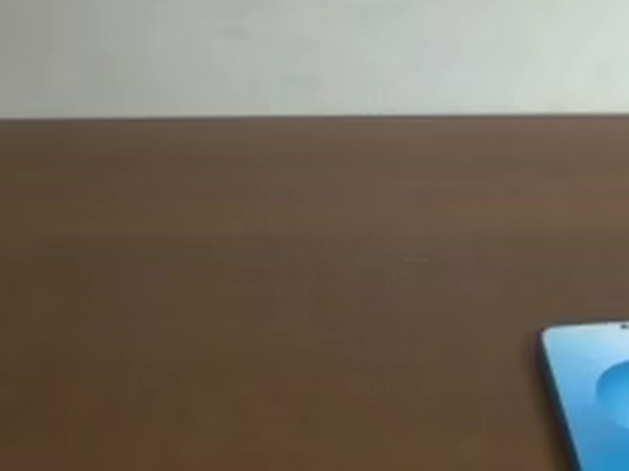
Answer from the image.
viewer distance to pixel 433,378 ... 0.397 meters
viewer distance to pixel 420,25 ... 0.599 meters
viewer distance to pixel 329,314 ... 0.442 meters
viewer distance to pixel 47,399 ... 0.404 meters
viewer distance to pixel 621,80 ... 0.605 meters
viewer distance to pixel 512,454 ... 0.354 meters
